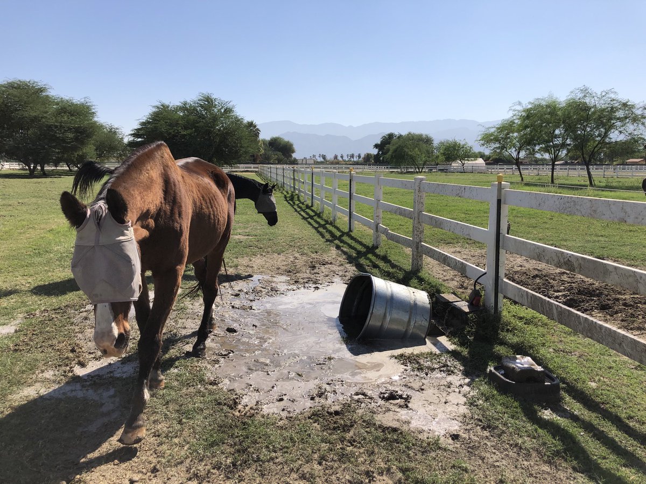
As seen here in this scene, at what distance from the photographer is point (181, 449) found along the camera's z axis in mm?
2502

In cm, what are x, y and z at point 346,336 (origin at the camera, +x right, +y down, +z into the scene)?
(24, 95, 423)

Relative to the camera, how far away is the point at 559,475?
7.39ft

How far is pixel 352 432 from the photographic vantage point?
2.67m

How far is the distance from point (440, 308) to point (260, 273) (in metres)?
3.02

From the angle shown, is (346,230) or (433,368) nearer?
(433,368)

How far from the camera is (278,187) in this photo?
24.9 metres

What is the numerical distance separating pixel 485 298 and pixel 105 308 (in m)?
3.67

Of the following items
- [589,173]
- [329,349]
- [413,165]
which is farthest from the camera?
[413,165]

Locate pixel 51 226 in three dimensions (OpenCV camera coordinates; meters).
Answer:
(-6.89, -0.40, 10.70)

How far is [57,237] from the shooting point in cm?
898

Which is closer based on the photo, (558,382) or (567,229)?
(558,382)

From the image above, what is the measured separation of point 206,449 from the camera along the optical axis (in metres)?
2.49

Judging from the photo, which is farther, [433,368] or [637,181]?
[637,181]

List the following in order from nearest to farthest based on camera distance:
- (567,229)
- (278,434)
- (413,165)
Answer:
1. (278,434)
2. (567,229)
3. (413,165)

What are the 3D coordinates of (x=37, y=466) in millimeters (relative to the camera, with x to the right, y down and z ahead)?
(-1592, 1255, 2355)

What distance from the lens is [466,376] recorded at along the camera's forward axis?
3.38m

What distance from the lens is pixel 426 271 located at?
20.3 ft

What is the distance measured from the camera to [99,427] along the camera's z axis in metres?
2.74

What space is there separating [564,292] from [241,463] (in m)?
4.40

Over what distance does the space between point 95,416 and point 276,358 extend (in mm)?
1441

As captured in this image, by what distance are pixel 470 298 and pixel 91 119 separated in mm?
51511

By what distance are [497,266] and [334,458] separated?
2.74m
